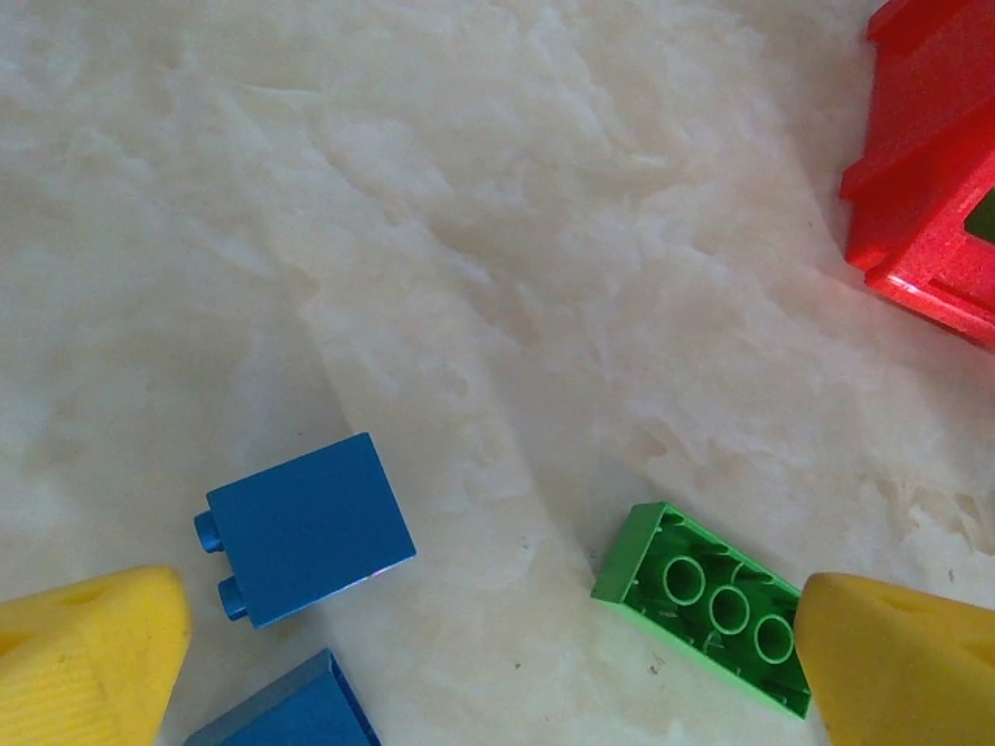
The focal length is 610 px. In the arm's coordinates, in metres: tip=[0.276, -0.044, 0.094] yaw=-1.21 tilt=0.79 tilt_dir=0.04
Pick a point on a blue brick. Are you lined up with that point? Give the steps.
Blue brick: pixel (313, 524)
Spot straight below the gripper: (402, 580)
Offset right in the image ≈ -0.026 m
Offset up in the image ≈ 0.014 m
Image right, in the arm's axes = (cos(yaw), sin(yaw)) = (cos(-1.21), sin(-1.21)) = (0.353, -0.936)
Image up, in the arm's axes = (-sin(yaw), cos(yaw)) = (0.936, 0.353)
Move = offset right · image right + offset up · image up = -0.026 · (0.353, -0.936) + 0.014 · (0.936, 0.353) = (0.004, 0.029) m
Target = tip + move = (0.276, -0.044) + (0.004, 0.029) = (0.280, -0.015) m
Distance to move = √(0.004² + 0.029²) = 0.029 m
Lined up (within 0.02 m)? 0.029 ≥ 0.02, so no
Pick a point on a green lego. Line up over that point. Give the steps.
Green lego: pixel (672, 575)
Spot straight below the gripper: (402, 580)
Offset right in the image ≈ 0.075 m
Offset up in the image ≈ 0.001 m
Image right, in the arm's axes = (cos(yaw), sin(yaw)) = (cos(-1.21), sin(-1.21)) = (0.353, -0.936)
Image up, in the arm's axes = (-sin(yaw), cos(yaw)) = (0.936, 0.353)
Move = offset right · image right + offset up · image up = 0.075 · (0.353, -0.936) + 0.001 · (0.936, 0.353) = (0.027, -0.070) m
Target = tip + move = (0.276, -0.044) + (0.027, -0.070) = (0.303, -0.114) m
Distance to move = √(0.027² + (-0.070)²) = 0.075 m
Lined up already (within 0.02 m)? 0.075 ≥ 0.02, so no
